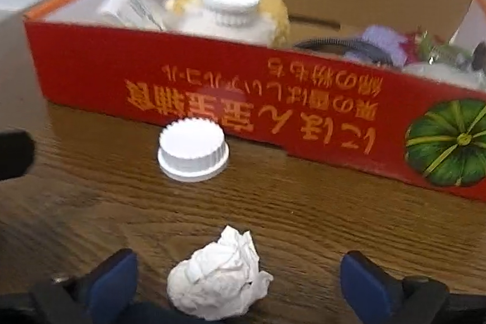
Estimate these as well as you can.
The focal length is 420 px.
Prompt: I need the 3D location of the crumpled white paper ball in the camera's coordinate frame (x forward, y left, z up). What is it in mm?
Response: (153, 7, -48)

